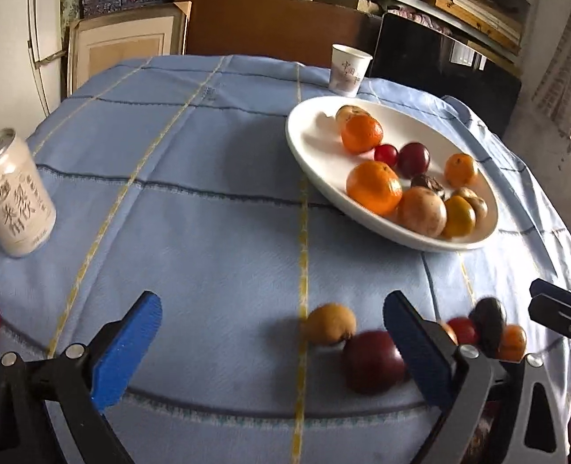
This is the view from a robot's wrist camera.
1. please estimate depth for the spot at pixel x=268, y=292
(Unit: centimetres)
17.6 cm
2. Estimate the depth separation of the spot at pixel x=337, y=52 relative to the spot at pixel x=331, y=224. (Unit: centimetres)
15.9 cm
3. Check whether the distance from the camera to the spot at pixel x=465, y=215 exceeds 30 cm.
No
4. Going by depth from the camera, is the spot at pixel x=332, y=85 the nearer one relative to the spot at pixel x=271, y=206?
No
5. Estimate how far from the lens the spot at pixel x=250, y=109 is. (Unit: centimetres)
33.9 cm
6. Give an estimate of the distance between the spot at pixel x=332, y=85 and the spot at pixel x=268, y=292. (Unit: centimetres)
41.2 cm
